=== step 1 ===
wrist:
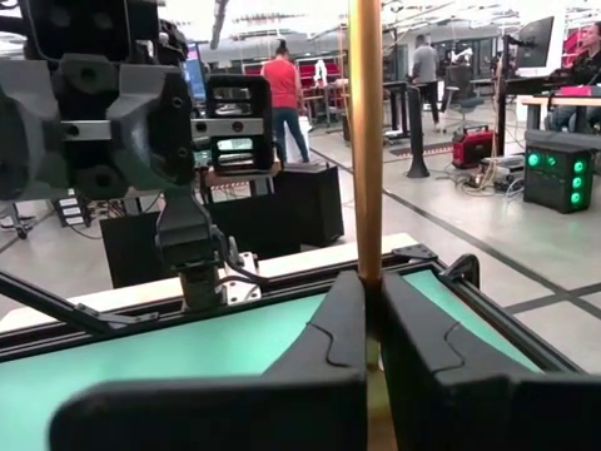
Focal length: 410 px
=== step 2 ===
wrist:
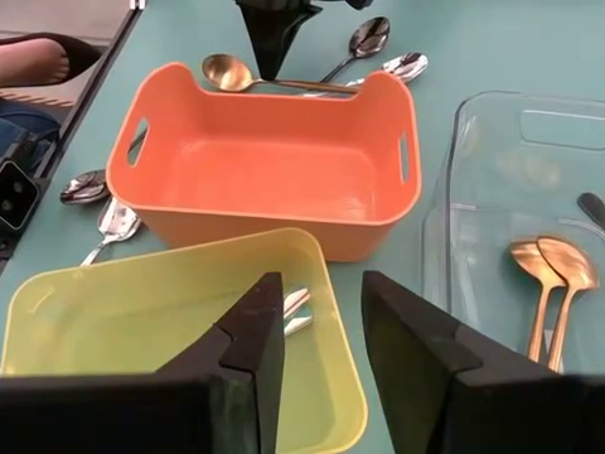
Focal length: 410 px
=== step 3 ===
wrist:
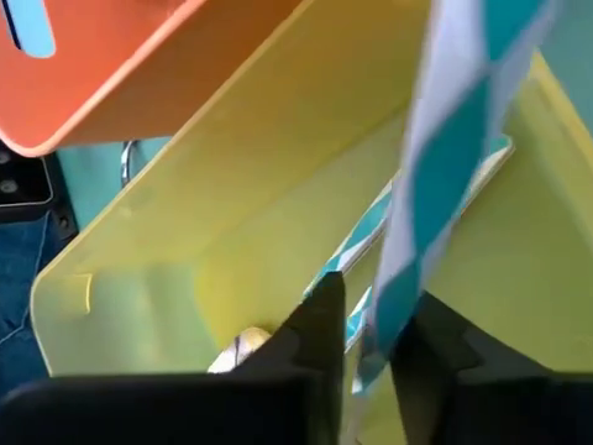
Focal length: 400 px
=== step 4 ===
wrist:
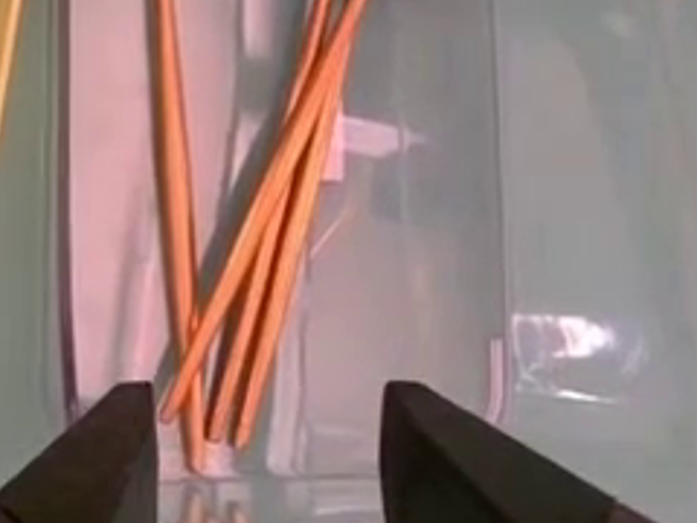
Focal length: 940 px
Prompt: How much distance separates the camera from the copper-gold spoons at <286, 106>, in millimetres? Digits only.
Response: 293

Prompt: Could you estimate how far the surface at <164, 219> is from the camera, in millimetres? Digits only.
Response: 272

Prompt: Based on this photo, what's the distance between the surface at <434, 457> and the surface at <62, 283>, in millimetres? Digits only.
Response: 189

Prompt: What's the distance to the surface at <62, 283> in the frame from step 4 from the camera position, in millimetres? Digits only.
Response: 256

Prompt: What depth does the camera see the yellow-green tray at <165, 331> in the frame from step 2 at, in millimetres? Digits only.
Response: 283

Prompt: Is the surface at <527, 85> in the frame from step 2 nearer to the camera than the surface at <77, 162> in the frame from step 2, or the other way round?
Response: surface at <77, 162> in the frame from step 2

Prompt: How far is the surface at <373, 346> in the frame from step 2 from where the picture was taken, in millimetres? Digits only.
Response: 93

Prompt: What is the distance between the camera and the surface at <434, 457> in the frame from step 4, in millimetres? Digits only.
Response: 89

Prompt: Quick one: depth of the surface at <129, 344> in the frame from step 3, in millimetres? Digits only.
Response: 166

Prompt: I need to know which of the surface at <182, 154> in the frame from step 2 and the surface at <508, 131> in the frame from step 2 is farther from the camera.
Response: surface at <182, 154> in the frame from step 2

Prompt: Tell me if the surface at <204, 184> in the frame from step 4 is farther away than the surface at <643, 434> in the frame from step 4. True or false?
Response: False

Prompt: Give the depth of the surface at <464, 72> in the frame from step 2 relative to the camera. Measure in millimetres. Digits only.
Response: 443

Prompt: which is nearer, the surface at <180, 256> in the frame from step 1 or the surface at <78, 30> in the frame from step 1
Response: surface at <78, 30> in the frame from step 1

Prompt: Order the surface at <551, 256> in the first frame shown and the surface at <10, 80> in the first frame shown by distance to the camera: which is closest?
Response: surface at <10, 80> in the first frame shown

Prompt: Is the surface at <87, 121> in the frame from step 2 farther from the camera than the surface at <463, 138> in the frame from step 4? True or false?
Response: True

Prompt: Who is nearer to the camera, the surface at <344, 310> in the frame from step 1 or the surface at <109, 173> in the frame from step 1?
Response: surface at <344, 310> in the frame from step 1

